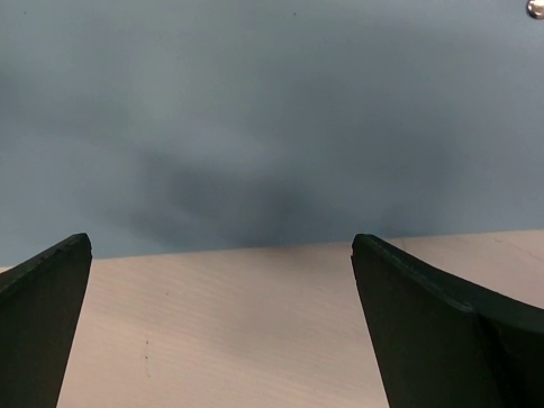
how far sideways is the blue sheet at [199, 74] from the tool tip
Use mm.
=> left: 7 millimetres
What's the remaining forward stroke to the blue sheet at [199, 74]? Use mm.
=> 56 millimetres
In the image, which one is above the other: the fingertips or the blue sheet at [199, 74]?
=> the blue sheet at [199, 74]
